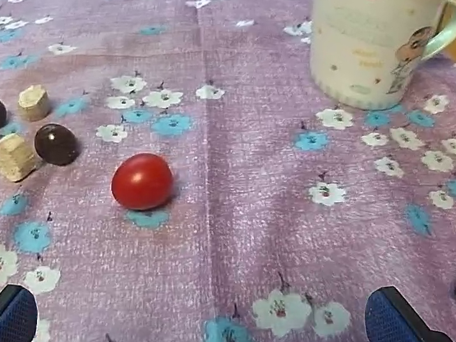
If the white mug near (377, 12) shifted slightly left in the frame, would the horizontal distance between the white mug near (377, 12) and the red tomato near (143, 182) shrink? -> yes
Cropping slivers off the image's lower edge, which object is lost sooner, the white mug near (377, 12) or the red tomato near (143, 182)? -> the red tomato
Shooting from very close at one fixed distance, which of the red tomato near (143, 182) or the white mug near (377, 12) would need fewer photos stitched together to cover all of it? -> the red tomato
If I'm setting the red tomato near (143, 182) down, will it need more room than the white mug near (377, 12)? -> no
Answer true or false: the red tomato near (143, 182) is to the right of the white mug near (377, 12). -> false
